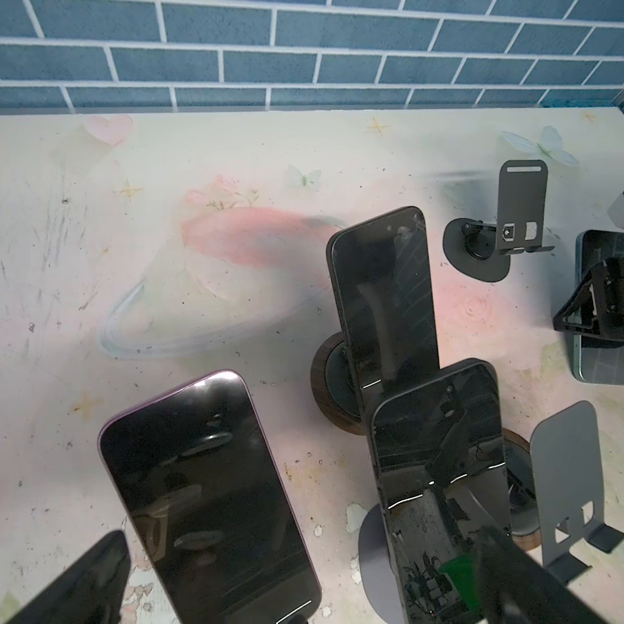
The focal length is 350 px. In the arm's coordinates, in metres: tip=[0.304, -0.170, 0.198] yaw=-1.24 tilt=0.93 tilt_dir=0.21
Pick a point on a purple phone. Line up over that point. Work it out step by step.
Purple phone: pixel (207, 496)
Going straight down, the gripper lands at: (264, 537)
Error right in the picture ≈ -0.030 m
Error up in the picture ≈ 0.017 m
Picture right, in the arm's axes = (cos(yaw), sin(yaw)) = (cos(-1.24), sin(-1.24)) = (0.325, -0.946)
Picture up, in the arm's axes = (-sin(yaw), cos(yaw)) = (0.946, 0.325)
Move = error right × picture right + error up × picture up = -0.030 × (0.325, -0.946) + 0.017 × (0.946, 0.325) = (0.006, 0.034) m
New position = tip + move = (0.304, -0.170) + (0.006, 0.034) = (0.310, -0.136) m
Distance to move = √(0.006² + 0.034²) = 0.035 m
Lined up before the move (within 0.02 m)? 0.035 ≥ 0.02, so no
